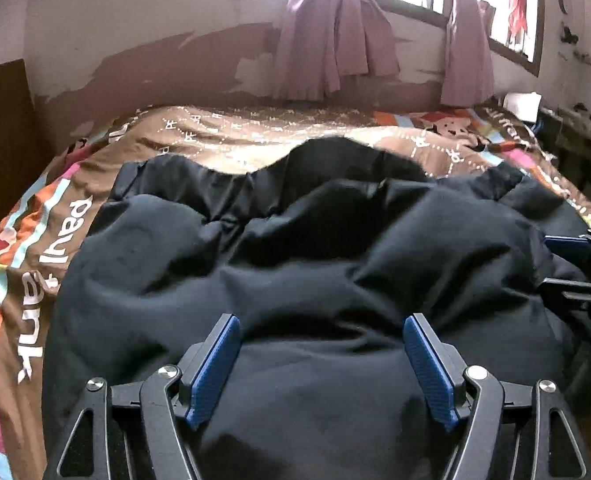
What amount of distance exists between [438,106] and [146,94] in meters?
1.204

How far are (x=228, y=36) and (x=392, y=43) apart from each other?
0.604 meters

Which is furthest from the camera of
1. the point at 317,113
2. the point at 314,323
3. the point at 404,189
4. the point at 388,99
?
the point at 388,99

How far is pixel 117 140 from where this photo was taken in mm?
504

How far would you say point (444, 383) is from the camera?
63mm

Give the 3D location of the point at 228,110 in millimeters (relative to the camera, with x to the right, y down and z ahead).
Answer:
(-215, -403, 762)

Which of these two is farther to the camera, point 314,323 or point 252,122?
point 252,122

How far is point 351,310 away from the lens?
0.125m

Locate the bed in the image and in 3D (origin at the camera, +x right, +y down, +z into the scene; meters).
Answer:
[238, 134], at (-0.132, -0.239, 0.576)

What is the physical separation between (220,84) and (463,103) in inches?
40.51

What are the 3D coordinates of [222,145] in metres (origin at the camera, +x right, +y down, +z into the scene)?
(-0.150, -0.191, 0.511)

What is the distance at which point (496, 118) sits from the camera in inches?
33.87

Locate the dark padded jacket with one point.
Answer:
(317, 257)

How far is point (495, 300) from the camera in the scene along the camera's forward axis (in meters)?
0.115

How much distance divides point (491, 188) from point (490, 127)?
3.051 feet

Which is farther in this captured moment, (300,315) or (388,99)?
(388,99)

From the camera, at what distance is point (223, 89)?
0.830 meters

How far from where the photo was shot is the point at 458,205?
0.144m

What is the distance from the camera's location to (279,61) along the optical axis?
2.507ft
